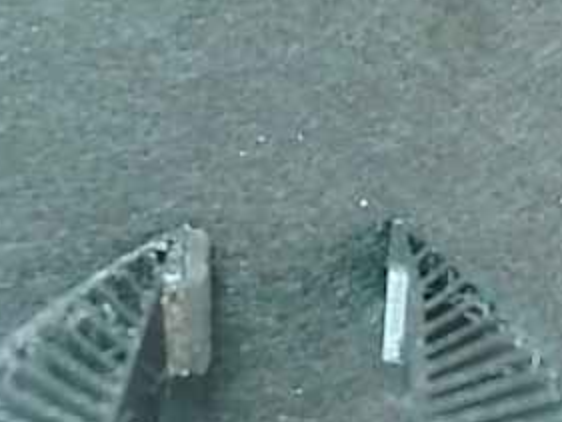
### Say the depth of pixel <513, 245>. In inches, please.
about 6.2 inches

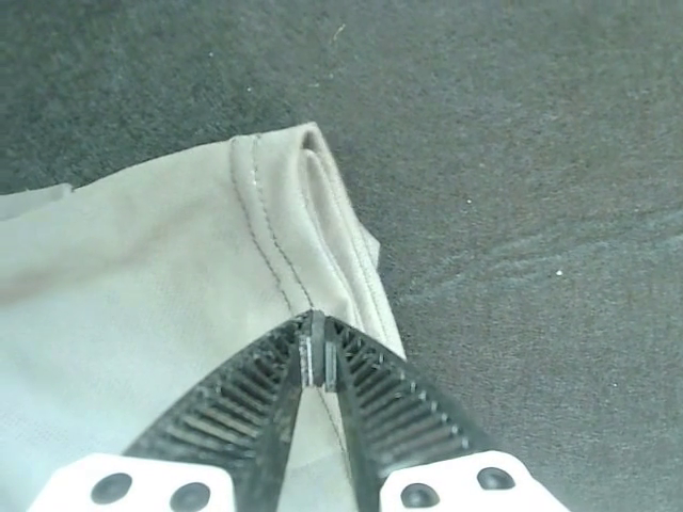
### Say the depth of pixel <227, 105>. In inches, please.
about 6.0 inches

